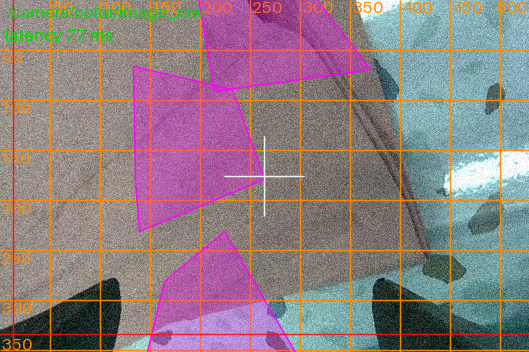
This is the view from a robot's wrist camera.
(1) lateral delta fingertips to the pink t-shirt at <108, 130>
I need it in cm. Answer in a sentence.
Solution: The left/right gap between the gripper fingers and the pink t-shirt at <108, 130> measures 8.0 cm left.
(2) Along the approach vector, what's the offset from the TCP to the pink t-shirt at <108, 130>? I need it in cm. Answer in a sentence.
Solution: Looking down the gripper's axis, the fingertips are behind the pink t-shirt at <108, 130> by 12.6 cm.
